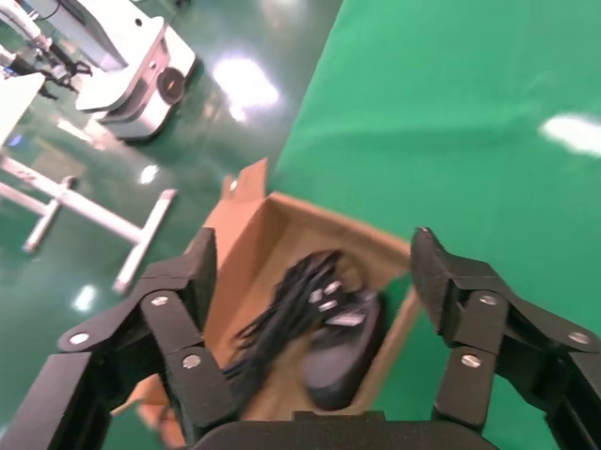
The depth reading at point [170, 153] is 2.06 meters.
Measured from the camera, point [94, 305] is 1.66 meters away.
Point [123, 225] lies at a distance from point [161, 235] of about 0.18 meters.
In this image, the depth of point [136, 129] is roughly 2.14 meters.
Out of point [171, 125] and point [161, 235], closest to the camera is point [161, 235].
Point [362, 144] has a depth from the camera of 0.45 meters.
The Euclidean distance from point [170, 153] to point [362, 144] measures 1.79 meters.
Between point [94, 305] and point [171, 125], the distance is 1.02 meters.
